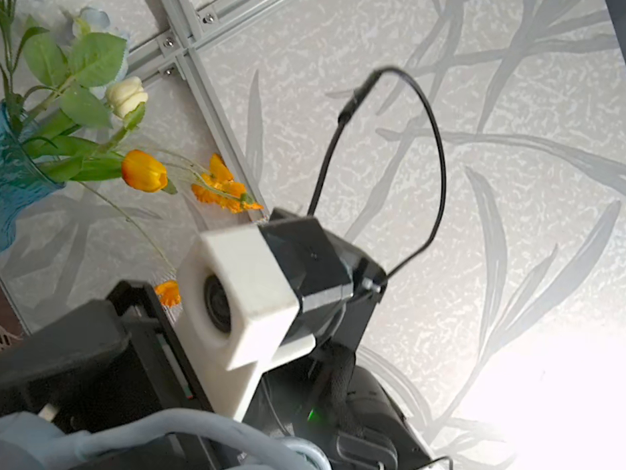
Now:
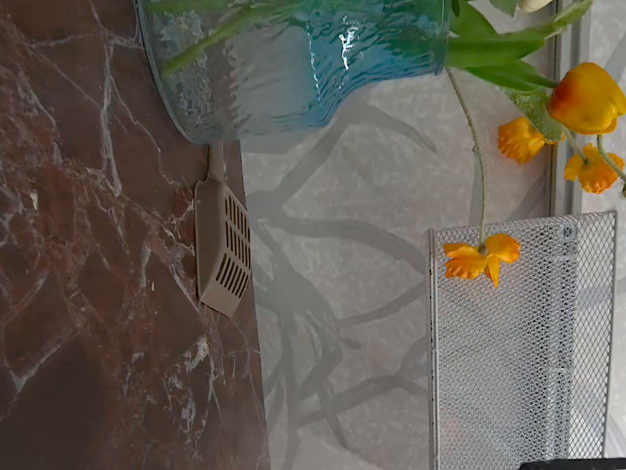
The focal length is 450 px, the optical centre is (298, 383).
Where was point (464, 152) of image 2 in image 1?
[181, 211]
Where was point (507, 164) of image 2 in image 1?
[213, 206]
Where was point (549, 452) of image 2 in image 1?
hidden
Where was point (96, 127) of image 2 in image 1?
out of view
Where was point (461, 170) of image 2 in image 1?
[185, 223]
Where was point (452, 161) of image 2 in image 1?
[175, 220]
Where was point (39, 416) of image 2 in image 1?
out of view
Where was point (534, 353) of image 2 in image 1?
hidden
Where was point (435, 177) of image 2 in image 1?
[169, 236]
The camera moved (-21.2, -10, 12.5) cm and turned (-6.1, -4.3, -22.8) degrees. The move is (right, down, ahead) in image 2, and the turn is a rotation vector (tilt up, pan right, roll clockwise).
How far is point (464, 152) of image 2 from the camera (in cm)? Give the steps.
In image 1: (181, 211)
Lens distortion: small, but non-square pixels can throw off triangulation
Depth by eye ~ 55.7 cm
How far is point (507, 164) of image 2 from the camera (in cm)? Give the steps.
In image 1: (213, 206)
Lens distortion: small, but non-square pixels can throw off triangulation
Depth by eye ~ 54.9 cm
